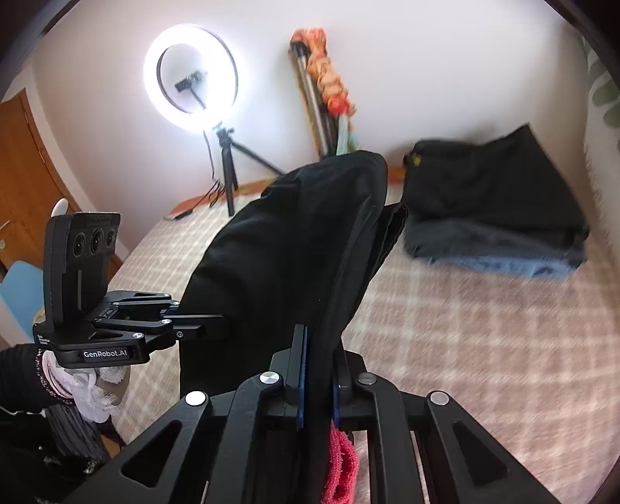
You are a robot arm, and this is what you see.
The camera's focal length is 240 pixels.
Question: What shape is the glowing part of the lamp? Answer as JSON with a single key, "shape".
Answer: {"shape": "ring"}

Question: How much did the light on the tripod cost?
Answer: The photo doesn't show what the light cost, so I can't tell.

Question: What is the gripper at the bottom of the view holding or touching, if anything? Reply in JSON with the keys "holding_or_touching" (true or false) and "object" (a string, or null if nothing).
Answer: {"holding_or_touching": true, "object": "black cloth"}

Question: How far does the camera sit from the checked bedspread at (465, 333), in cm? Leave out the unit.
Answer: 19.3

